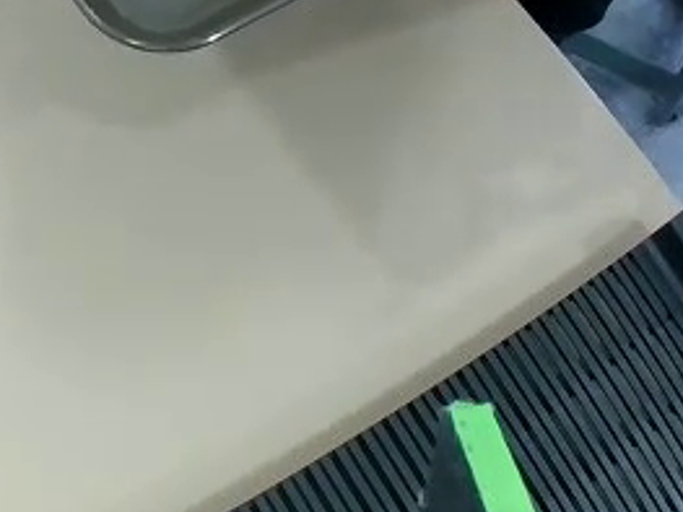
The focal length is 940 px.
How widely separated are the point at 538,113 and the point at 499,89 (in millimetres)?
28

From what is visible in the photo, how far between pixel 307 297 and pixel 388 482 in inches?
4.39

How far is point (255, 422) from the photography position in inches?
19.27

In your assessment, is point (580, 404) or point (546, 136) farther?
point (546, 136)

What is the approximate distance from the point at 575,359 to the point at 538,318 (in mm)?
31

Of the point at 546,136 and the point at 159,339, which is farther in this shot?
the point at 546,136

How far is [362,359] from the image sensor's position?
0.51 metres

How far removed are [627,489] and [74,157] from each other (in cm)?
36.1

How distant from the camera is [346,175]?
21.28 inches

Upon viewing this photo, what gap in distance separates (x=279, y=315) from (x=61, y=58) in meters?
0.20

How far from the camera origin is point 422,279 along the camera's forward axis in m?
0.53

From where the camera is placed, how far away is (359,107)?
1.821 feet

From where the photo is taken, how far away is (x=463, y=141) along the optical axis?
55.9 centimetres

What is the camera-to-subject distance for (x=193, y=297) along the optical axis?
1.654 feet

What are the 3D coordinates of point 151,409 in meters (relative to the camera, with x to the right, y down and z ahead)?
(-0.098, 0.082, 0.483)

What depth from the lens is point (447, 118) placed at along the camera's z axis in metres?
0.56

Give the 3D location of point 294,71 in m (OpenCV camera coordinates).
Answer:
(-0.027, -0.110, 0.556)

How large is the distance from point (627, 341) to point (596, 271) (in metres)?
0.05

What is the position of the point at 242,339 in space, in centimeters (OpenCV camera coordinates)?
(-5.2, 4.5, 50.2)

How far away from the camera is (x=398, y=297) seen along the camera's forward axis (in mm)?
523
